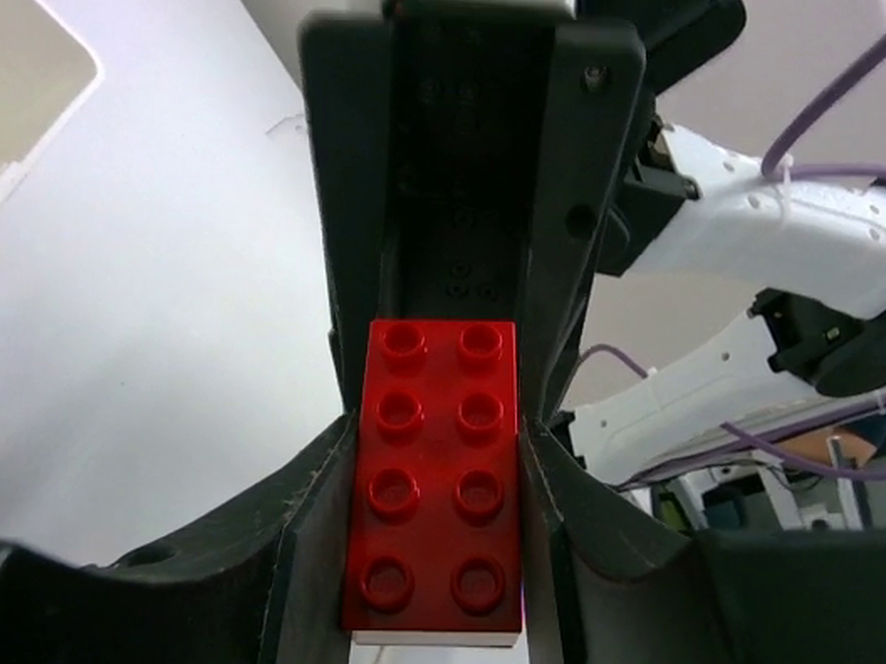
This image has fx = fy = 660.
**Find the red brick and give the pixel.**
[435, 500]

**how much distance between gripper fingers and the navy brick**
I'd need a view that shows the navy brick, and this one doesn't.

